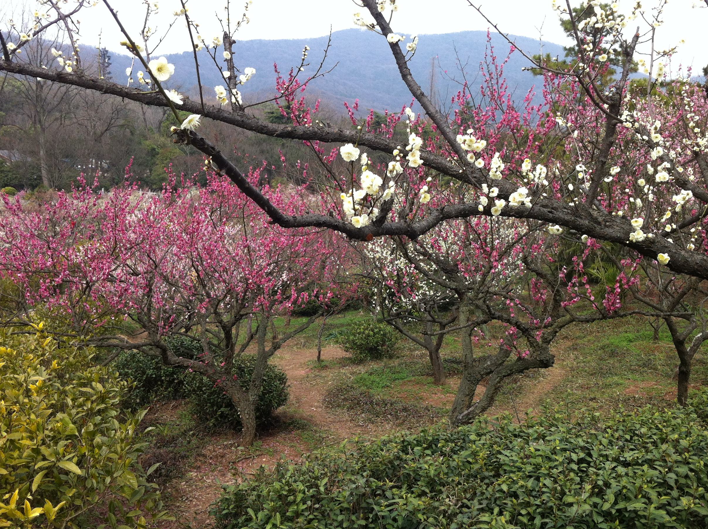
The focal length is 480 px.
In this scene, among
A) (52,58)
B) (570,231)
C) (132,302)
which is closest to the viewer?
(570,231)

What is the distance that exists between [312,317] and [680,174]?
4.78 m

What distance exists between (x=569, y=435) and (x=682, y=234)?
2.04 metres

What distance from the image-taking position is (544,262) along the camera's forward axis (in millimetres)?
10411

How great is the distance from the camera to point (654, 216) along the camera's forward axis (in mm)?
5637

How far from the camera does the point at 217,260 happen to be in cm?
629

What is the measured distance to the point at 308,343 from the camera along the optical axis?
1234 centimetres

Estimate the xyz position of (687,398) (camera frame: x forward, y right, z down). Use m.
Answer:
(5.13, 3.55, 1.43)

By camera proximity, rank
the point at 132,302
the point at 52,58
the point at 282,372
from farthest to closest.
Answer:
the point at 52,58, the point at 282,372, the point at 132,302

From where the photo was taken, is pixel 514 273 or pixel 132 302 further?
pixel 514 273

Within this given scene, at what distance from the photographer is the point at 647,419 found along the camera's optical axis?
3.57m

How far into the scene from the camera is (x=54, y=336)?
5.11m

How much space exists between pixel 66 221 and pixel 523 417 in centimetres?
796

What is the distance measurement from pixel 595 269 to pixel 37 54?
84.7ft

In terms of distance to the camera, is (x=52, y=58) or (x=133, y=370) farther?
(x=52, y=58)

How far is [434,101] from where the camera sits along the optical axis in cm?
664

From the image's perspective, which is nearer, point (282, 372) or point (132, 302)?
point (132, 302)

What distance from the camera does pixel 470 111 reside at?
256 inches

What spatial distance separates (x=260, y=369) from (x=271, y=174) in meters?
21.3

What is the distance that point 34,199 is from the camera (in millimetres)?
18104

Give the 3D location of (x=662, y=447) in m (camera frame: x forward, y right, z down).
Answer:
(2.86, 1.82, 1.08)

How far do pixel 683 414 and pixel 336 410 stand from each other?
4.86 metres

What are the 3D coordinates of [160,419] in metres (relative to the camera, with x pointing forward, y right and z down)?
(6.86, -2.77, 2.21)
